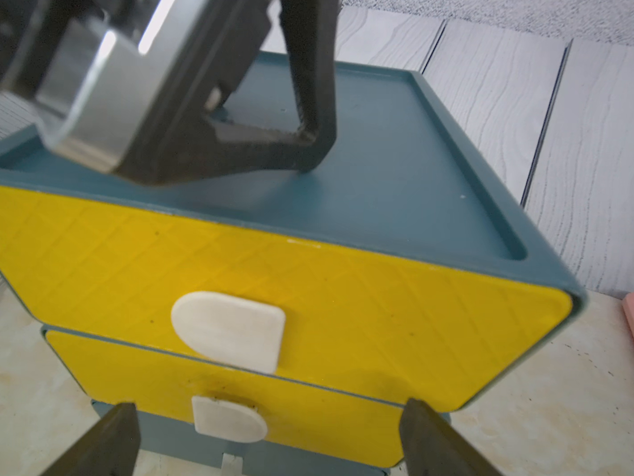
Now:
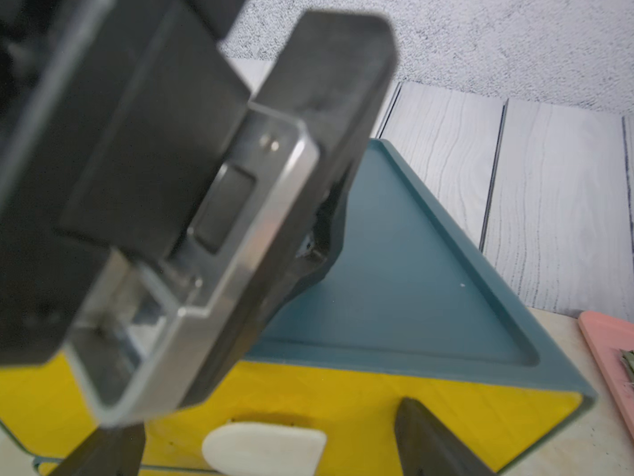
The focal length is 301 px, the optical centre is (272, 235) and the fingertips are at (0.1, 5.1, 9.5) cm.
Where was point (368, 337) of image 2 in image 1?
[347, 223]
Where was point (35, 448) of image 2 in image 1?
[39, 313]
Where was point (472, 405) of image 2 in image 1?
[446, 307]
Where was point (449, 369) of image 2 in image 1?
[422, 252]
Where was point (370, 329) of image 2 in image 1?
[351, 218]
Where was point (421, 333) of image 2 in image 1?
[403, 227]
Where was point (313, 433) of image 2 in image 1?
[271, 309]
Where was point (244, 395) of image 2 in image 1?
[211, 271]
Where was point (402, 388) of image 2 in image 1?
[368, 276]
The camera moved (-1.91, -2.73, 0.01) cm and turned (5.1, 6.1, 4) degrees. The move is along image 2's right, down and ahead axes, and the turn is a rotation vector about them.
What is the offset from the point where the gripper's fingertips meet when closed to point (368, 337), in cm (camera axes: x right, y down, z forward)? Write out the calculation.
In image 1: (347, 223)
Lens distortion: small, but non-square pixels can throw off triangulation
Depth ~ 9.7 cm
Right of the camera ~ 3.1 cm
Down from the camera ~ 3.1 cm
Offset = (right, down, depth) - fingertips = (3.1, 3.1, 9.7) - (0.1, 5.1, 9.5) = (3.0, -2.0, 0.2) cm
Between the fingers? maybe
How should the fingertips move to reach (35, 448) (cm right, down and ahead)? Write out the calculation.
In image 1: (39, 313)
Lens distortion: small, but non-square pixels can throw off triangulation
Depth ~ 11.6 cm
Right of the camera ~ -9.2 cm
Down from the camera ~ 7.7 cm
Offset = (right, down, depth) - fingertips = (-9.2, 7.7, 11.6) - (0.1, 5.1, 9.5) = (-9.3, 2.6, 2.1) cm
Between the fingers? no
